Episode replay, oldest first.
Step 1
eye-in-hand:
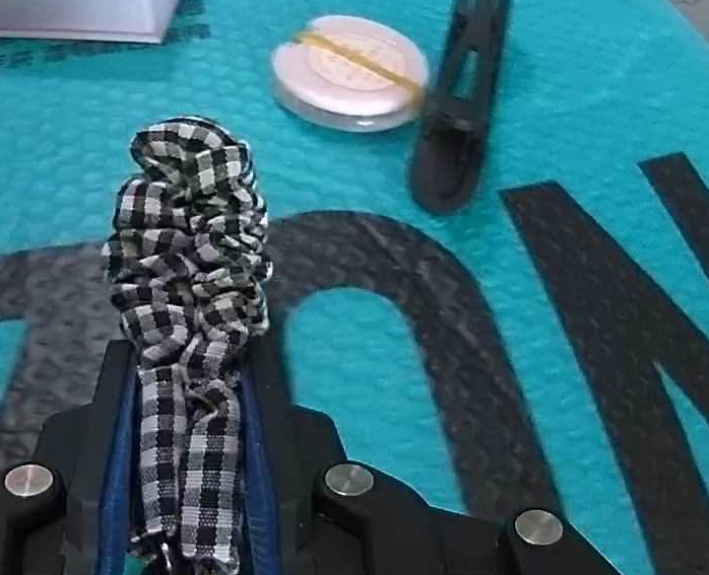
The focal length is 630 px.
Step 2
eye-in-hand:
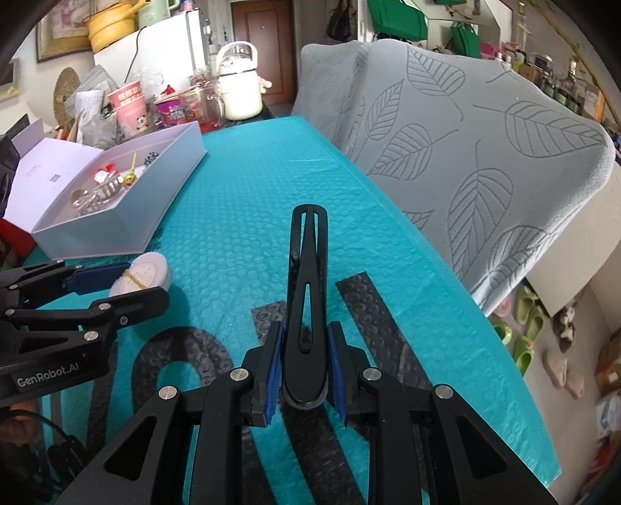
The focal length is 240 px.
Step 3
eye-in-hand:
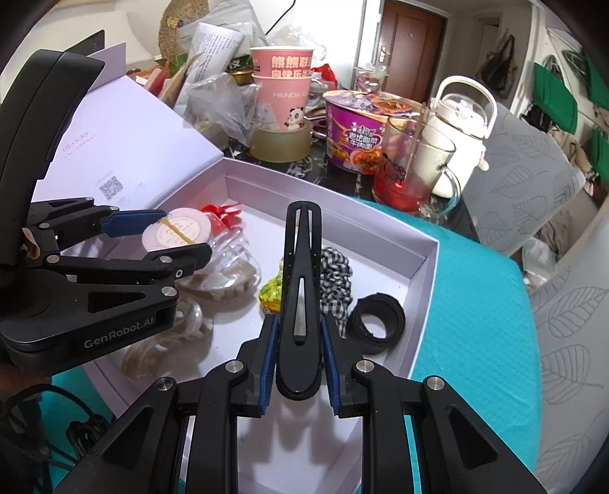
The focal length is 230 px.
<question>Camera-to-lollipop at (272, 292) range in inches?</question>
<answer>~6.6 in.</answer>
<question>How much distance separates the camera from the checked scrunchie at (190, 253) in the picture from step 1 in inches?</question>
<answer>~4.6 in.</answer>
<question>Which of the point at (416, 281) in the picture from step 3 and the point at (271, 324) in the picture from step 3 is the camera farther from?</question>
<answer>The point at (416, 281) in the picture from step 3.</answer>
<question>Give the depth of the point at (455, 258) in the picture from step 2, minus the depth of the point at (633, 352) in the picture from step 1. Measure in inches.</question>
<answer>4.2 in.</answer>
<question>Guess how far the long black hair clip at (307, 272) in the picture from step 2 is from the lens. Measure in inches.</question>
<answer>~5.1 in.</answer>
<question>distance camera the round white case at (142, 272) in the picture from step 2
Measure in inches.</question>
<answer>~5.6 in.</answer>
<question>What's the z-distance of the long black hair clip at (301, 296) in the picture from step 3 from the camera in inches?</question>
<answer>~4.8 in.</answer>
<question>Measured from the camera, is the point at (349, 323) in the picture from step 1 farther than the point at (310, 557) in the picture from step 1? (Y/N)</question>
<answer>Y.</answer>
